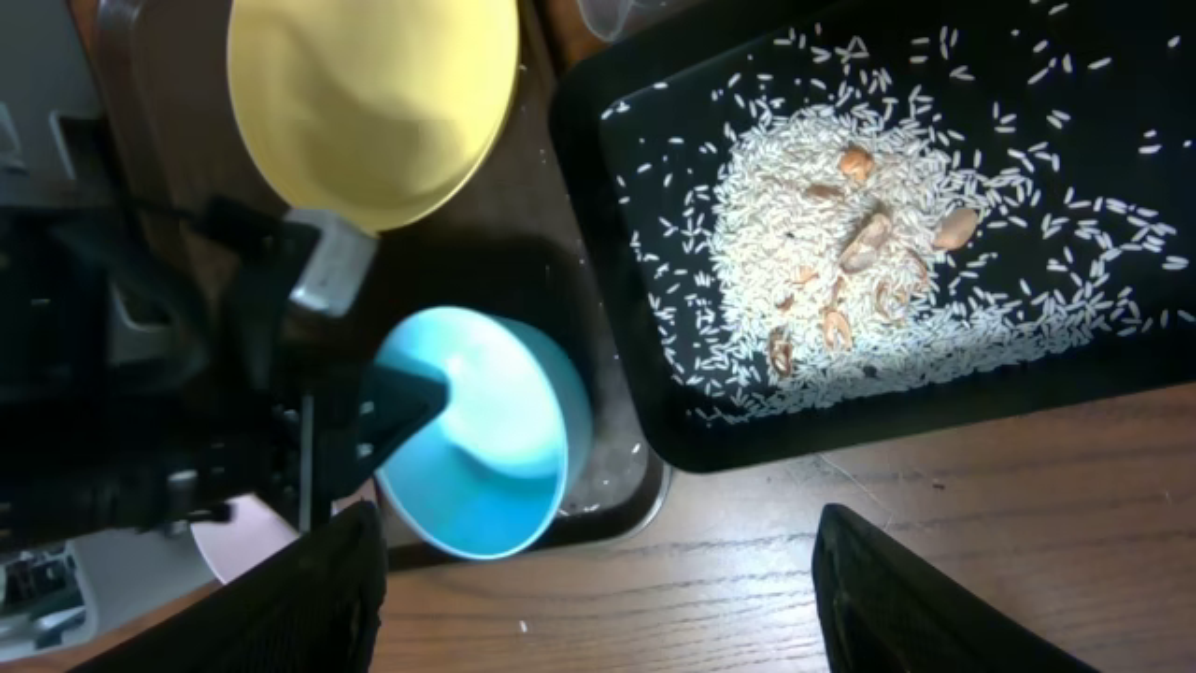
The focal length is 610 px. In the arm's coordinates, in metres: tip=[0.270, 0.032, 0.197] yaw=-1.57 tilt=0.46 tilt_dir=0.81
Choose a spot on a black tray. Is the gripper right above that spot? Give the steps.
Black tray: pixel (1124, 100)
Where the gripper would land: (741, 360)
Error right in the image ≈ 0.138 m
Error up in the image ≈ 0.109 m
Image right, in the arm's axes = (cos(yaw), sin(yaw)) = (cos(-1.57), sin(-1.57)) = (0.001, -1.000)
Image up, in the arm's axes = (-sin(yaw), cos(yaw)) = (1.000, 0.001)
Move = error right × image right + error up × image up = 0.138 × (0.001, -1.000) + 0.109 × (1.000, 0.001) = (0.109, -0.138) m
New position = tip + move = (0.270, 0.032) + (0.109, -0.138) = (0.379, -0.106) m
Length of the move = √(0.109² + (-0.138)²) = 0.176 m
Lined up (within 0.02 m)? 0.176 ≥ 0.02, so no
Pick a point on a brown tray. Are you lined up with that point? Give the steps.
Brown tray: pixel (499, 236)
Where the gripper would land: (741, 360)
Error right in the image ≈ -0.127 m
Error up in the image ≈ 0.059 m
Image right, in the arm's axes = (cos(yaw), sin(yaw)) = (cos(-1.57), sin(-1.57)) = (0.001, -1.000)
Image up, in the arm's axes = (-sin(yaw), cos(yaw)) = (1.000, 0.001)
Move = error right × image right + error up × image up = -0.127 × (0.001, -1.000) + 0.059 × (1.000, 0.001) = (0.059, 0.127) m
New position = tip + move = (0.270, 0.032) + (0.059, 0.127) = (0.329, 0.159) m
Length of the move = √(0.059² + 0.127²) = 0.140 m
Lined up (within 0.02 m)? 0.140 ≥ 0.02, so no
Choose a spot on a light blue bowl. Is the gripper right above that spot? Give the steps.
Light blue bowl: pixel (479, 475)
Where the gripper would land: (741, 360)
Error right in the image ≈ -0.136 m
Error up in the image ≈ -0.071 m
Image right, in the arm's axes = (cos(yaw), sin(yaw)) = (cos(-1.57), sin(-1.57)) = (0.001, -1.000)
Image up, in the arm's axes = (-sin(yaw), cos(yaw)) = (1.000, 0.001)
Move = error right × image right + error up × image up = -0.136 × (0.001, -1.000) + (-0.071) × (1.000, 0.001) = (-0.071, 0.136) m
New position = tip + move = (0.270, 0.032) + (-0.071, 0.136) = (0.199, 0.168) m
Length of the move = √((-0.071)² + 0.136²) = 0.153 m
Lined up (within 0.02 m)? 0.153 ≥ 0.02, so no
